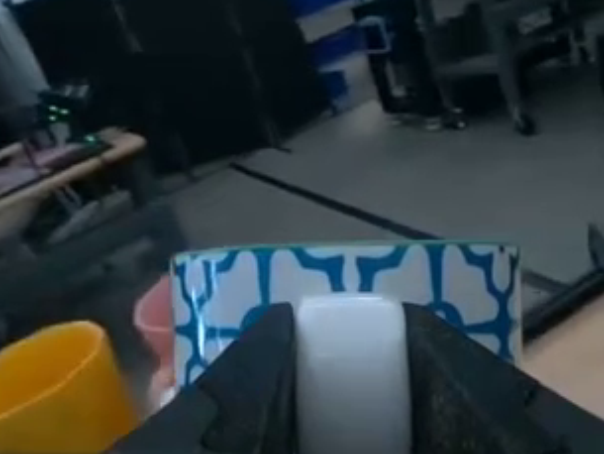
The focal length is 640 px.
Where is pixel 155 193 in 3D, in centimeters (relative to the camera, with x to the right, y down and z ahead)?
(-67.3, -15.5, 293.7)

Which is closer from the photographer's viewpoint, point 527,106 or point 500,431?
point 500,431

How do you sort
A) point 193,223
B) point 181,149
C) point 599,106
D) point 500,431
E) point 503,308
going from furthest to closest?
point 181,149
point 193,223
point 599,106
point 503,308
point 500,431

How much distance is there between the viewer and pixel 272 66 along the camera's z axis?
5034mm

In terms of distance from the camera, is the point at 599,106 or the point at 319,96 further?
the point at 319,96

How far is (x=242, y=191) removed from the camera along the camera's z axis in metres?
4.328

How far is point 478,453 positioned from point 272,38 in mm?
5161

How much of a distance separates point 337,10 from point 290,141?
1225 mm

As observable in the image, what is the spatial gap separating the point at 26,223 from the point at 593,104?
10.120 ft

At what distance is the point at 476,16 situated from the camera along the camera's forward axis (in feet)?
11.913

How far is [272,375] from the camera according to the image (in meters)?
0.077

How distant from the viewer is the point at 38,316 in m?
3.047

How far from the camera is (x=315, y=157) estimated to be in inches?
175.79

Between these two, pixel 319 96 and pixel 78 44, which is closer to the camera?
pixel 78 44

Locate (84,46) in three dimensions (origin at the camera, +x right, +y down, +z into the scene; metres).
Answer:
(-1.549, -1.282, 4.520)

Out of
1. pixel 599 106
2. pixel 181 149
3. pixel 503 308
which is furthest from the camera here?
pixel 181 149

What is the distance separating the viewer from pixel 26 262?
2833 mm

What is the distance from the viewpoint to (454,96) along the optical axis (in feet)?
12.800

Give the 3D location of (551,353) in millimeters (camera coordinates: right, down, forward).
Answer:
(225, 114, 582)

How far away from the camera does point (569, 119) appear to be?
11.475 feet

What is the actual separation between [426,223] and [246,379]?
9.632ft

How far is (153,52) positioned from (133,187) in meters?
2.219

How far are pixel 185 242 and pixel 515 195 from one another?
1554 millimetres
